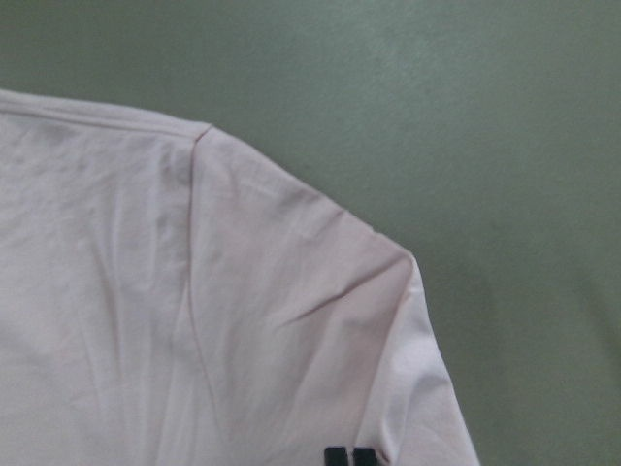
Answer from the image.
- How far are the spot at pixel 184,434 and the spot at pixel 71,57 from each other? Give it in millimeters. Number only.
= 190
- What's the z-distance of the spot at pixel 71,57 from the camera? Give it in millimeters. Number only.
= 225
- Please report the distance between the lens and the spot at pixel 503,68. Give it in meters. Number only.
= 0.198
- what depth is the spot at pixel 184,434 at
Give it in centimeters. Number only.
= 19.5
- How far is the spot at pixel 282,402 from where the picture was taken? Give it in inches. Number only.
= 7.5
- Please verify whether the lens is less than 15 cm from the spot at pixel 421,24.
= Nope.
